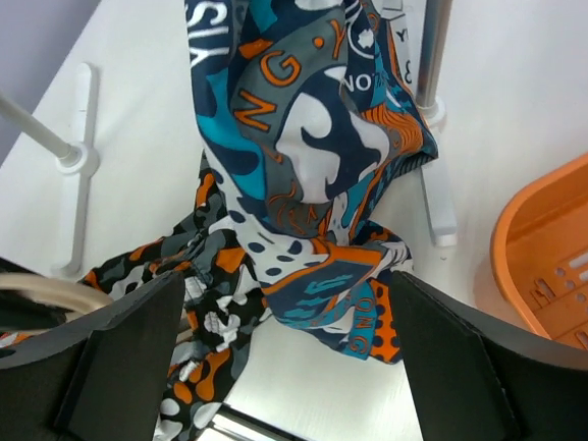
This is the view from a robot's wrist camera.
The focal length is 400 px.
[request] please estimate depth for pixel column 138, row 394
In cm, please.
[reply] 10.5 centimetres
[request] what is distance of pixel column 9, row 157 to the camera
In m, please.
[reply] 0.653 metres
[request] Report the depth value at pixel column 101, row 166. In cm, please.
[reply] 61.5 centimetres
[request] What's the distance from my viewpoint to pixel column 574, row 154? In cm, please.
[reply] 50.0 centimetres
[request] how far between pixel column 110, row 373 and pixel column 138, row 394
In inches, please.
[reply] 0.8 inches
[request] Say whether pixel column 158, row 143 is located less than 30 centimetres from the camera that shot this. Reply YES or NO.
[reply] NO
